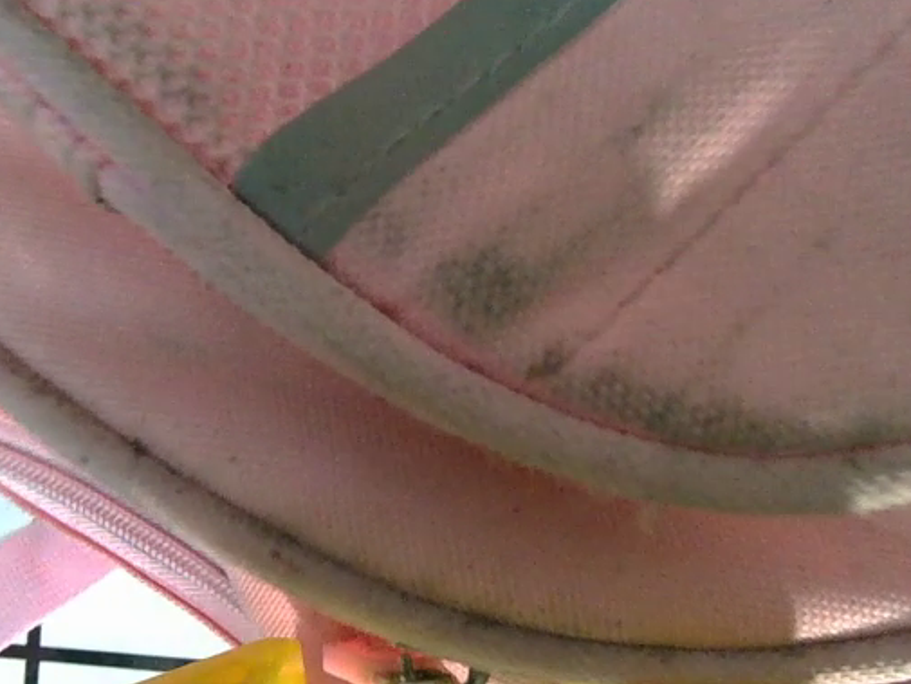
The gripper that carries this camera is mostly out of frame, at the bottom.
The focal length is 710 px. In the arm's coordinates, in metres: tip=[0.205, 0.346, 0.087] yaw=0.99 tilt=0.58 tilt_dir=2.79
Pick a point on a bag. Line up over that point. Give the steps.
Bag: at (516, 325)
Going straight down, the gripper lands at: (430, 676)
Gap right in the picture ≈ 0.012 m
Gap up in the picture ≈ 0.039 m
Picture right, in the arm's axes = (cos(yaw), sin(yaw)) = (cos(0.99), sin(0.99)) = (0.549, 0.836)
Picture up, in the arm's axes = (-sin(yaw), cos(yaw)) = (-0.836, 0.549)
Move = gap right × picture right + gap up × picture up = 0.012 × (0.549, 0.836) + 0.039 × (-0.836, 0.549) = (-0.026, 0.031) m
New position = tip + move = (0.205, 0.346) + (-0.026, 0.031) = (0.179, 0.377) m
Distance to move = √((-0.026)² + 0.031²) = 0.040 m
Lined up before moving (within 0.02 m)? 0.040 ≥ 0.02, so no
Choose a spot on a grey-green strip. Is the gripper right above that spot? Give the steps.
Grey-green strip: at (320, 172)
Going straight down, the gripper lands at: (430, 676)
Gap right in the picture ≈ -0.005 m
Gap up in the picture ≈ 0.054 m
Picture right, in the arm's axes = (cos(yaw), sin(yaw)) = (cos(0.99), sin(0.99)) = (0.549, 0.836)
Picture up, in the arm's axes = (-sin(yaw), cos(yaw)) = (-0.836, 0.549)
Move = gap right × picture right + gap up × picture up = -0.005 × (0.549, 0.836) + 0.054 × (-0.836, 0.549) = (-0.048, 0.025) m
New position = tip + move = (0.205, 0.346) + (-0.048, 0.025) = (0.157, 0.371) m
Distance to move = √((-0.048)² + 0.025²) = 0.054 m
Lined up (within 0.02 m)? 0.054 ≥ 0.02, so no
